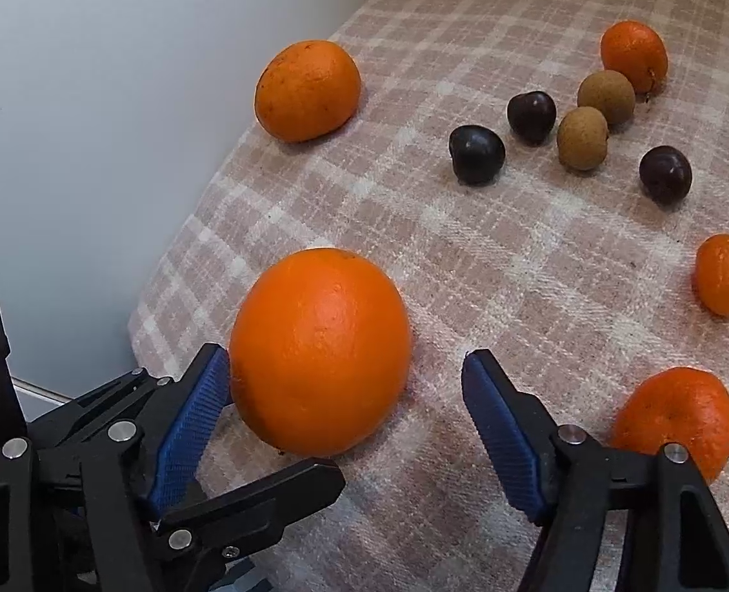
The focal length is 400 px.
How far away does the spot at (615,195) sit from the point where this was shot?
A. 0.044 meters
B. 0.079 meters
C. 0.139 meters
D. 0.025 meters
C. 0.139 meters
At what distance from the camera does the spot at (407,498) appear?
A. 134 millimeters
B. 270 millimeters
A. 134 millimeters
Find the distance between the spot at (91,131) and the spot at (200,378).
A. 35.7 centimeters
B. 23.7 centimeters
B. 23.7 centimeters
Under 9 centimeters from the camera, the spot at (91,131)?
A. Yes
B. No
B. No
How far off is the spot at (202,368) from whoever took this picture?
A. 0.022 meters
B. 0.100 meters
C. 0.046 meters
B. 0.100 meters
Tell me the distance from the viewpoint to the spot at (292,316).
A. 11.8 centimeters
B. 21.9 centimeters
A. 11.8 centimeters
